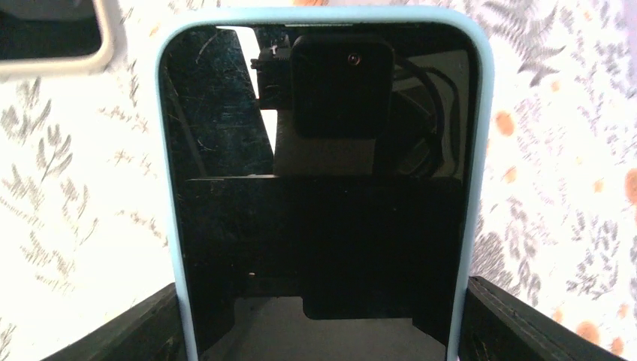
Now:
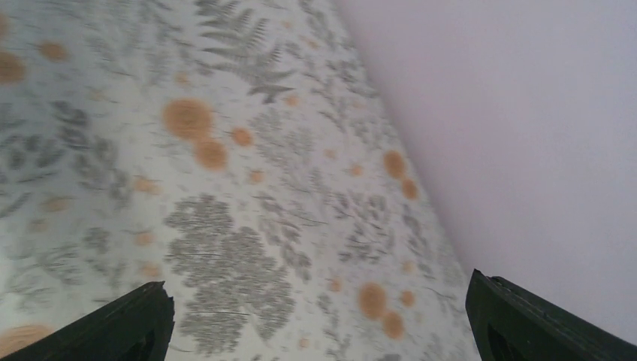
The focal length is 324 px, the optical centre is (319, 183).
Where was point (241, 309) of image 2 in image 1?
hidden
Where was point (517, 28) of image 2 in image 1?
out of view
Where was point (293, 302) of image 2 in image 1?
hidden
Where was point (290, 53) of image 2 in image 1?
[563, 24]
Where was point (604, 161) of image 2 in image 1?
out of view
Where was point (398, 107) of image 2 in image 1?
out of view
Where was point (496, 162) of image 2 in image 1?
out of view
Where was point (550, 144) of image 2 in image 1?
out of view
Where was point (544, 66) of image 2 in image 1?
out of view
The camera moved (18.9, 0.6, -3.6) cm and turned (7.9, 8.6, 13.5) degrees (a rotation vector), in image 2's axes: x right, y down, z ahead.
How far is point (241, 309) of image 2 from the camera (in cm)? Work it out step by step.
Match in image 1: hidden, so can't triangulate
Estimated depth ≈ 29.8 cm
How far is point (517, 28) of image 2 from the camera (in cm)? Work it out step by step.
Match in image 1: out of view, so can't triangulate
Estimated depth ≈ 30.5 cm
